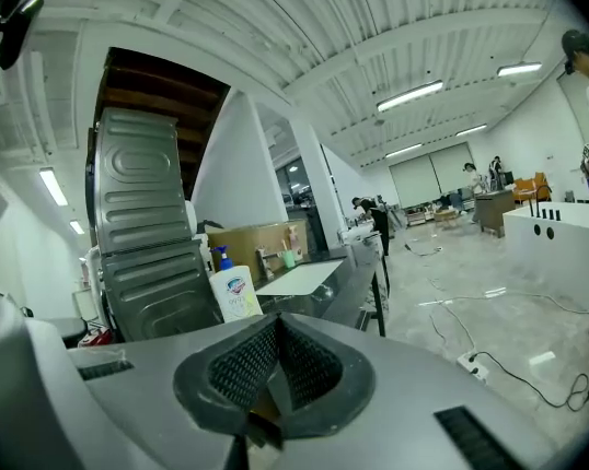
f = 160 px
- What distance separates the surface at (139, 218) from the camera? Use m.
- 0.60 m.
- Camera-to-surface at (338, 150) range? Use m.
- 4.05 m.
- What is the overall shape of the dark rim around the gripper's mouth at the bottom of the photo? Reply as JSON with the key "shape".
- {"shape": "oval"}
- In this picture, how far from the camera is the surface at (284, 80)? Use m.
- 1.64 m.
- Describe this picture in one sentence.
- A wide-angle view past a dark-padded gripper shows a bright, white-walled workspace with a pump bottle on a table, tall embossed metallic panels on the left, cables on a shiny floor and several people in the background.
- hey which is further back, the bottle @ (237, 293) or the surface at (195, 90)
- The surface at (195, 90).
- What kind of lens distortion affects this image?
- Fisheye, wide-angle distortion
